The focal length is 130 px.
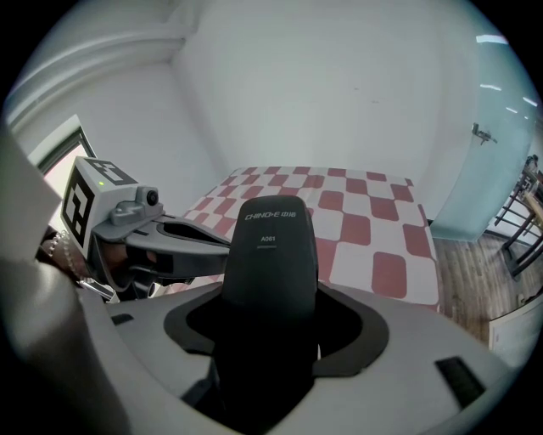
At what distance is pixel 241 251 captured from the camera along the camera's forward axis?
0.09 m

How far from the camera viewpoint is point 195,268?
0.312 ft

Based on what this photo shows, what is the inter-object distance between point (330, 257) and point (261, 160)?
1.18m

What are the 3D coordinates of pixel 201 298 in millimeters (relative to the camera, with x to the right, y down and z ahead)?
(-43, 49, 65)

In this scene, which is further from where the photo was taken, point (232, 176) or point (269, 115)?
point (269, 115)

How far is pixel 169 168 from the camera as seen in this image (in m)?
1.01

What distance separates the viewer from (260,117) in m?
0.89

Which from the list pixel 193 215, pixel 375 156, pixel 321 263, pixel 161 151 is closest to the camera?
pixel 321 263

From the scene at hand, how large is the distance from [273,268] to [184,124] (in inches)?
65.86

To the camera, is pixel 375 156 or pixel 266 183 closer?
pixel 266 183

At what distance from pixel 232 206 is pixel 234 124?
3.364ft

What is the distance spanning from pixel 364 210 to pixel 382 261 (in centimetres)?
13.7

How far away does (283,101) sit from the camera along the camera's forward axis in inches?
28.93

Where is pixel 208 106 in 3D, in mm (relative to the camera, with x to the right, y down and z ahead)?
(-620, -1073, 936)

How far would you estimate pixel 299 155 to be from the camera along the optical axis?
3.315 feet

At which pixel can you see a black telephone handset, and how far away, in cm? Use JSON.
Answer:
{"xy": [270, 246], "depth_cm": 8.2}

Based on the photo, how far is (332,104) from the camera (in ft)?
2.08

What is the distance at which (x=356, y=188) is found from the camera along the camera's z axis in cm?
34.1
